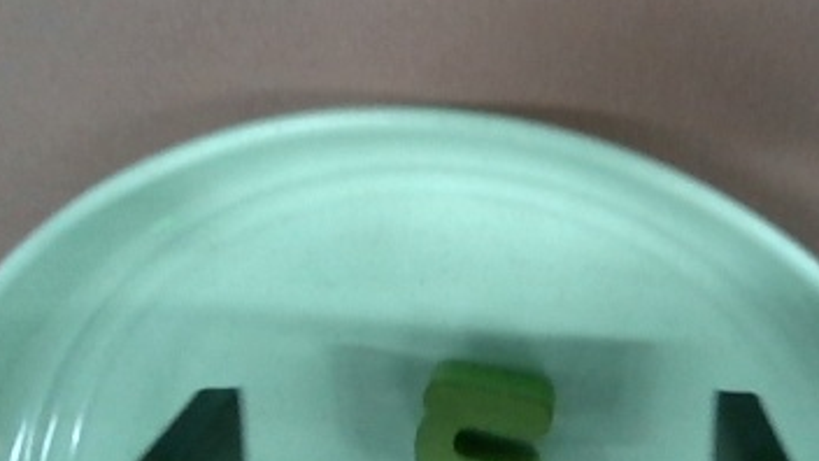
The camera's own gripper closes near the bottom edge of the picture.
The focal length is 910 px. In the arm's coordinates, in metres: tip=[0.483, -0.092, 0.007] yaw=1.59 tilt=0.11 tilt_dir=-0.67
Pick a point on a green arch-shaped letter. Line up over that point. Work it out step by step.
Green arch-shaped letter: pixel (485, 429)
Going straight down, the gripper lands at: (476, 451)
Gap right in the image ≈ 0.001 m
Gap up in the image ≈ 0.004 m
Image right, in the arm's axes = (cos(yaw), sin(yaw)) = (cos(1.59), sin(1.59)) = (-0.019, 1.000)
Image up, in the arm's axes = (-sin(yaw), cos(yaw)) = (-1.000, -0.019)
Move = gap right × image right + gap up × image up = 0.001 × (-0.019, 1.000) + 0.004 × (-1.000, -0.019) = (-0.004, 0.001) m
New position = tip + move = (0.483, -0.092) + (-0.004, 0.001) = (0.479, -0.091) m
Distance to move = √((-0.004)² + 0.001²) = 0.004 m
Lined up before moving (within 0.02 m)? 0.004 < 0.02, so yes
